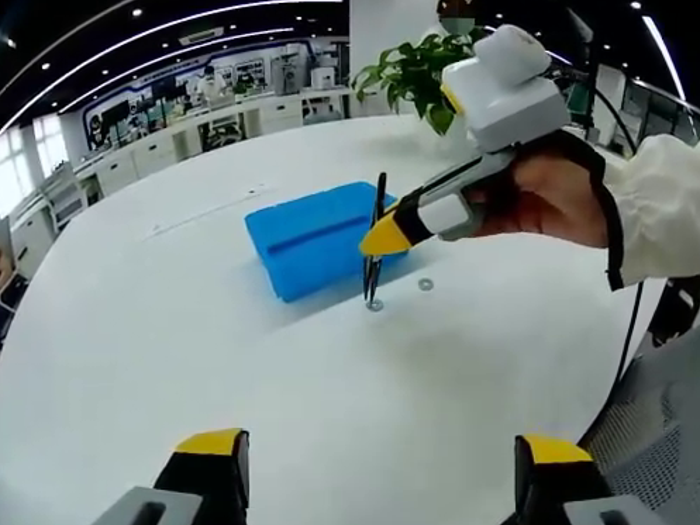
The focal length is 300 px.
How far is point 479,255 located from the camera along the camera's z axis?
0.33m

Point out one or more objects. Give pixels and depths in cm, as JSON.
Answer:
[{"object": "green plant", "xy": [410, 66], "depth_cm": 55.4}]

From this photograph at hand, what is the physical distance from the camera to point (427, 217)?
0.19m

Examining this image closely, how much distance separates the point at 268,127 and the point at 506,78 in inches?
101.68

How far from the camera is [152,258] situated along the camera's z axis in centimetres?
39.5

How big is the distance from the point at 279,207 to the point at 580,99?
1.82 metres

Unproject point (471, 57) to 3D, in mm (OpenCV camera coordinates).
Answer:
(241, -454, 490)

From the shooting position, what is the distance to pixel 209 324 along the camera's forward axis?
0.28m

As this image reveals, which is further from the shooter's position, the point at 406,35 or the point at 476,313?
the point at 406,35

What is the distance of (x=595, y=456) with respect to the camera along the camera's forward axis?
12.8cm

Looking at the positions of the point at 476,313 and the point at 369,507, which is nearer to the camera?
the point at 369,507

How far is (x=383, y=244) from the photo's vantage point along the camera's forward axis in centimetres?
22.2

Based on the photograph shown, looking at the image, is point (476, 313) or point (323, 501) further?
point (476, 313)

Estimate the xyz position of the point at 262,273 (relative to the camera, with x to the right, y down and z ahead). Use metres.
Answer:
(-0.102, 0.012, 0.335)

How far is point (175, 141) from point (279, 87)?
3.914 ft

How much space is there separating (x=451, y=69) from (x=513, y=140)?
5.9 cm

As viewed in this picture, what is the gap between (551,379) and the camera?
0.19 metres

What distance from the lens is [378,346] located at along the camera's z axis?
9.55 inches
